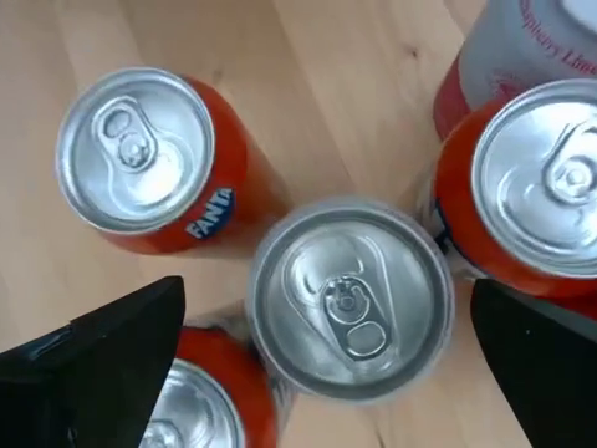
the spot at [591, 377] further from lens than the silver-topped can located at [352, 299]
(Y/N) N.
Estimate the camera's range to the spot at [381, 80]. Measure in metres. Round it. It's 0.24 m away.
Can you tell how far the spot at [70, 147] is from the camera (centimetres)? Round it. It's roughly 12 cm from the lens.
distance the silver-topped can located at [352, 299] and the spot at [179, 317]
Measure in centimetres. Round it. About 5 cm apart.
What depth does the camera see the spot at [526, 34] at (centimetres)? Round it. About 13 cm.
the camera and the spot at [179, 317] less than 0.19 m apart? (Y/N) Y.
